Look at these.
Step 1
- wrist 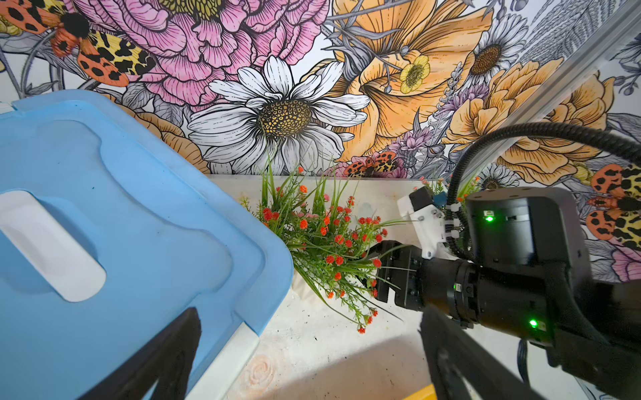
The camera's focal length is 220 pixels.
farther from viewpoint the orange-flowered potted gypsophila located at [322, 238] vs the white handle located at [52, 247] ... The orange-flowered potted gypsophila.
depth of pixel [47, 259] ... 160 millimetres.
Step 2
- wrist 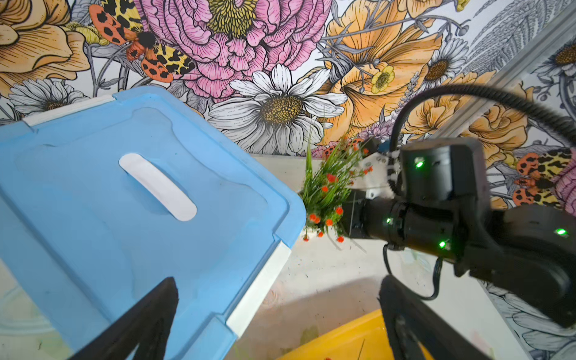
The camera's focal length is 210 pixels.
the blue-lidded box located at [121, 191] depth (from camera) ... 222 millimetres.
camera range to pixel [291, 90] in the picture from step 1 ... 395 millimetres.
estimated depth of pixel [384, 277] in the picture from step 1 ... 264 millimetres.
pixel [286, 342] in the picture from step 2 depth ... 351 millimetres.
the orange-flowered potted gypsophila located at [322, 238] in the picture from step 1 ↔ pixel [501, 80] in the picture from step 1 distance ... 517 millimetres.
